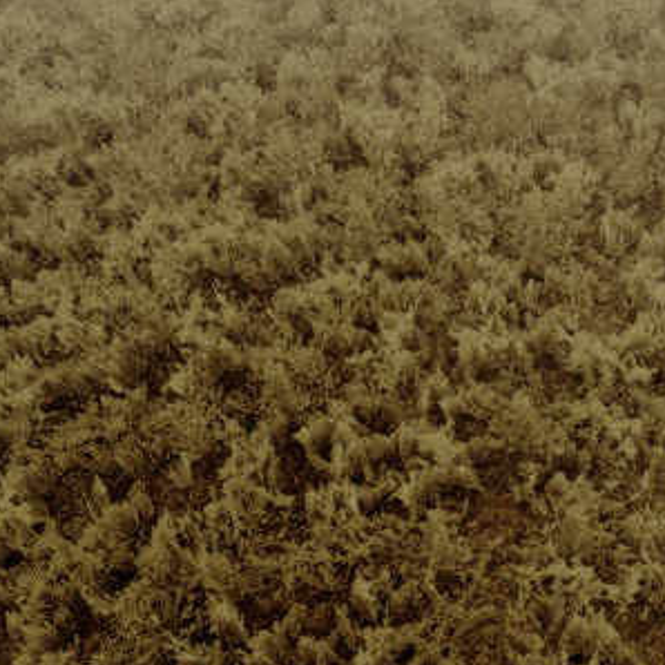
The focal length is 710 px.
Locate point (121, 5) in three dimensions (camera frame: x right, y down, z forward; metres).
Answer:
(-2.44, -3.82, 8.12)

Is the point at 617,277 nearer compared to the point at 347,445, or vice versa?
the point at 347,445

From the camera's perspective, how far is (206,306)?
5.30m

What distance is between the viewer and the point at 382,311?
515cm

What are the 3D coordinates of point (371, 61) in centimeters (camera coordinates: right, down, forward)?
(40, -277, 692)

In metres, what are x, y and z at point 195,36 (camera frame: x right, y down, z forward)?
(-1.57, -3.42, 7.99)

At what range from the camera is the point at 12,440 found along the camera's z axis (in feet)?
16.9

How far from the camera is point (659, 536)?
13.0ft

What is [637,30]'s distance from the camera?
255 inches

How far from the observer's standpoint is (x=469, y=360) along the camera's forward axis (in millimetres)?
4714

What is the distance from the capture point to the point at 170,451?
4746mm

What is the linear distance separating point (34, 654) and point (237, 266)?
8.42 feet

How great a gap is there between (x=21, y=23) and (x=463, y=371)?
6511mm

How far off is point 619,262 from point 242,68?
4.26 metres

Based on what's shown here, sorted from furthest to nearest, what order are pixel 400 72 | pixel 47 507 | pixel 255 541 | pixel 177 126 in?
pixel 400 72 > pixel 177 126 > pixel 47 507 > pixel 255 541

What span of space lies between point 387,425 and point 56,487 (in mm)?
2118

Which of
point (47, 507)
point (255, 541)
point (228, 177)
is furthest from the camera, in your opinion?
point (228, 177)

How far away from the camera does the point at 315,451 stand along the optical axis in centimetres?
472

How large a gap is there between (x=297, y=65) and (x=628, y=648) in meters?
5.61

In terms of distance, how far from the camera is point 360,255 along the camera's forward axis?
5.27m

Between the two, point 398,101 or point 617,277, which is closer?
point 617,277

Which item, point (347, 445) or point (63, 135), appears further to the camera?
point (63, 135)

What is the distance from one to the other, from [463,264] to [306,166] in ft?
5.92
